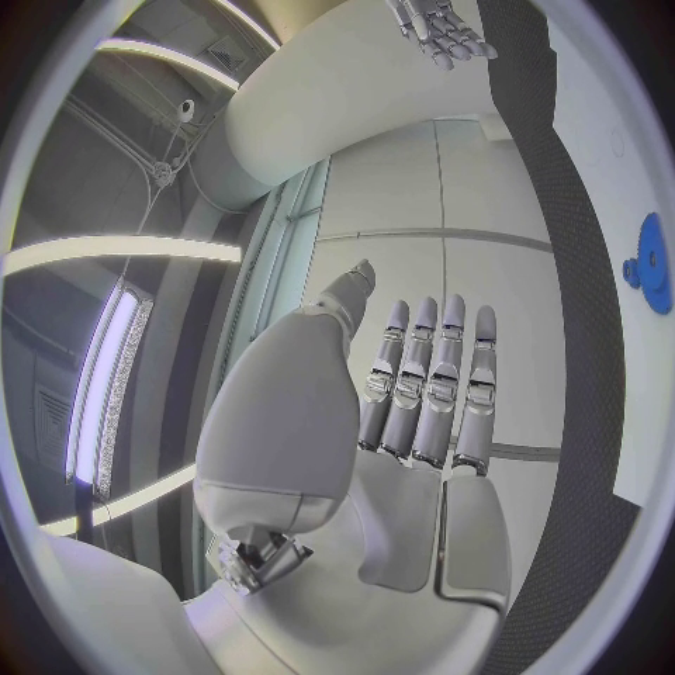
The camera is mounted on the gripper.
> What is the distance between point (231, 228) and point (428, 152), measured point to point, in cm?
About 197.5 centimeters
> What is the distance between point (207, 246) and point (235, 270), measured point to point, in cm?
About 56.8 centimeters
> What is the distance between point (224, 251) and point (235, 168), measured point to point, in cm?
About 64.5 centimeters
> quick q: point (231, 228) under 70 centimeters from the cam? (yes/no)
No
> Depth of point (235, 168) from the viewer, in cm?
About 124.1 centimeters
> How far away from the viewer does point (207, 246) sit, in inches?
About 43.2 inches
